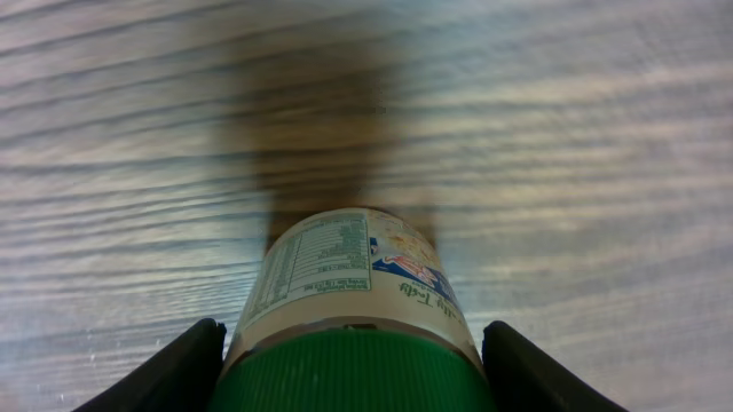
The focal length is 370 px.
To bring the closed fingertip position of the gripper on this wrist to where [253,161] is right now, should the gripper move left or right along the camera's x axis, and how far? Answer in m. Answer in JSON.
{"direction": "left", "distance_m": 0.035}

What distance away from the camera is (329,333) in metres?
0.074

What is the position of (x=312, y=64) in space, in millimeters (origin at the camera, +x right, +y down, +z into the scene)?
(-15, -41, 109)

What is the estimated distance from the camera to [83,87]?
0.107m

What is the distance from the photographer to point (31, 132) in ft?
0.364

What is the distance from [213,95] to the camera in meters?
0.111

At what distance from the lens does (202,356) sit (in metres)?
0.080

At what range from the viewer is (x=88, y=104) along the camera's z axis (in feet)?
0.358

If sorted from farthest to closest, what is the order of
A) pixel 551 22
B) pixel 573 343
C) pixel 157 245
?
pixel 573 343, pixel 157 245, pixel 551 22

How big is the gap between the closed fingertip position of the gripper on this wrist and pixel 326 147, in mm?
60

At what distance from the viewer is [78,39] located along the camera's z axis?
102 millimetres

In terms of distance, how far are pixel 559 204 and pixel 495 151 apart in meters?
0.034

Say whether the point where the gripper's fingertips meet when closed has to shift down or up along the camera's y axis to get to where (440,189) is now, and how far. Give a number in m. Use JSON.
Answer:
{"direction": "up", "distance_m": 0.040}

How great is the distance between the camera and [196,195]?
123 mm

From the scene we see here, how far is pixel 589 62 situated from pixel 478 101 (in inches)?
1.42

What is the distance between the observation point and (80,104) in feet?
0.357

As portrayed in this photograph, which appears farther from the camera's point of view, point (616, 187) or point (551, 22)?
point (616, 187)

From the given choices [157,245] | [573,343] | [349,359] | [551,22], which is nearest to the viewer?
[349,359]

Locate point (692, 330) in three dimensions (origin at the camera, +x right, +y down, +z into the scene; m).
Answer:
(0.149, 0.057, 0.166)

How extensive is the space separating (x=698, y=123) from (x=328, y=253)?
0.133 meters

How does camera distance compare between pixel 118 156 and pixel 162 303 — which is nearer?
pixel 118 156

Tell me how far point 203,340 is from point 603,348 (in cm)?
17.2

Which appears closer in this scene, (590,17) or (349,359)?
(349,359)

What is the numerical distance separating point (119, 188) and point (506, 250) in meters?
0.137

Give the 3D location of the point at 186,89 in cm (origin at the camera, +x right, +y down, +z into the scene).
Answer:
(-5.2, -3.4, 10.9)

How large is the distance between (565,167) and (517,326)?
0.234 ft

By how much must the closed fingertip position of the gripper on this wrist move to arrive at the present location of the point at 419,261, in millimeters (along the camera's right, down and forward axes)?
(16, -18, 12)
